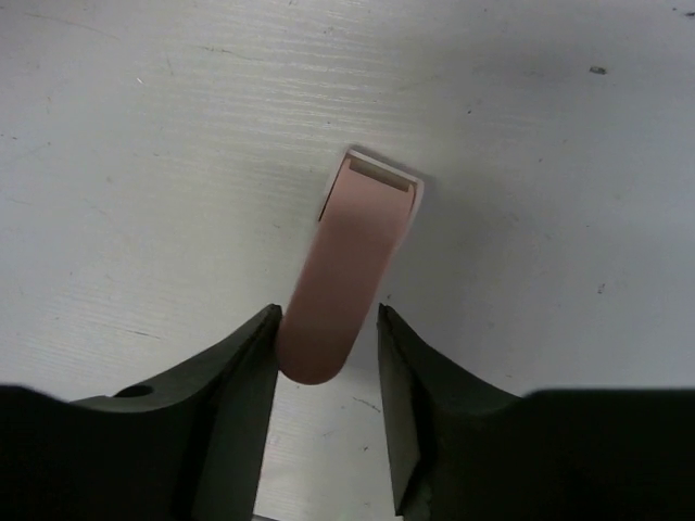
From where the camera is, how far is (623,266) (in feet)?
0.469

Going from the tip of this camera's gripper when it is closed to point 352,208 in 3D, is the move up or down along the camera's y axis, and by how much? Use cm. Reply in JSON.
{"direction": "up", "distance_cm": 3.3}

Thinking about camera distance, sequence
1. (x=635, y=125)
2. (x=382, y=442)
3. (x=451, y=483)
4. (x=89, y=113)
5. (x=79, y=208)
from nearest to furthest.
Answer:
(x=451, y=483), (x=635, y=125), (x=89, y=113), (x=79, y=208), (x=382, y=442)

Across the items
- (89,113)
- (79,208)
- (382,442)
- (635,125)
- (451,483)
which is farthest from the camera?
(382,442)

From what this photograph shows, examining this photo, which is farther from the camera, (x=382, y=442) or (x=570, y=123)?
(x=382, y=442)

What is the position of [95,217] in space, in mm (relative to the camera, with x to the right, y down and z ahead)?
(-102, -20, 171)

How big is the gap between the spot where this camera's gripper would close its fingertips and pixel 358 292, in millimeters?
31

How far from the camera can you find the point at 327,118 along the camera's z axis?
0.133 m

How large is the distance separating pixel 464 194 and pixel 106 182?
0.432ft

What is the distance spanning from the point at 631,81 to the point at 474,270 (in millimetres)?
72

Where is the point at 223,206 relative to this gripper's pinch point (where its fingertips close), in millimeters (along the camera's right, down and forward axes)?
(-40, -39, 8)

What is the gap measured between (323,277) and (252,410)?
40 millimetres

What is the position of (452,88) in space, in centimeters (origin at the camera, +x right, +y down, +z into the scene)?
(3.0, -5.1, 12.1)

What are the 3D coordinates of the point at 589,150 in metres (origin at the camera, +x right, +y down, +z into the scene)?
(0.071, -0.034, 0.124)

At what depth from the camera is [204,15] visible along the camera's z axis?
0.122 m

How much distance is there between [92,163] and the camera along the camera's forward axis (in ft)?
0.513

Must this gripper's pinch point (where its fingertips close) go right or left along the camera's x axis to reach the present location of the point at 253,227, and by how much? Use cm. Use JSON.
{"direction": "left", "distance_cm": 2.9}

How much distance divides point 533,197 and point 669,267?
0.053 metres

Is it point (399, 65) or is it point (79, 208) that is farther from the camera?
point (79, 208)

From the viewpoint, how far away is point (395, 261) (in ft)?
0.518

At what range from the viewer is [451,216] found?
0.472 ft

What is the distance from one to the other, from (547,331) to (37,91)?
203mm

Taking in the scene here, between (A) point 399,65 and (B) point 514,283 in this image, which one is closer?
(A) point 399,65

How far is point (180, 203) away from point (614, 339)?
17.2cm

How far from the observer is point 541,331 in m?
0.164

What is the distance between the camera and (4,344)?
9.12 inches

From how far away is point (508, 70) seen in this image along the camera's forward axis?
0.382ft
